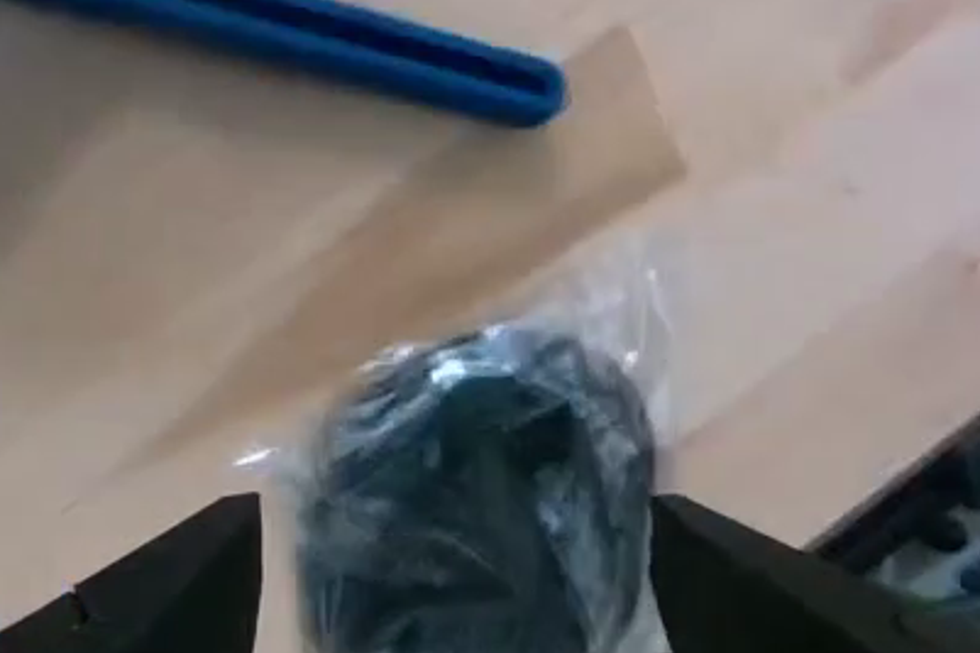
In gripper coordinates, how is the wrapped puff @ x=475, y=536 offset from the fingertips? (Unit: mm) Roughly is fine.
Right by 9 millimeters, down by 24 millimeters, forward by 40 millimeters

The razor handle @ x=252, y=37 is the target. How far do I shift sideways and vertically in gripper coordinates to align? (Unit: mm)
Left by 28 millimeters, up by 65 millimeters

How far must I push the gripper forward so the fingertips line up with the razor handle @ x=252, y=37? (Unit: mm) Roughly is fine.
~27 millimeters

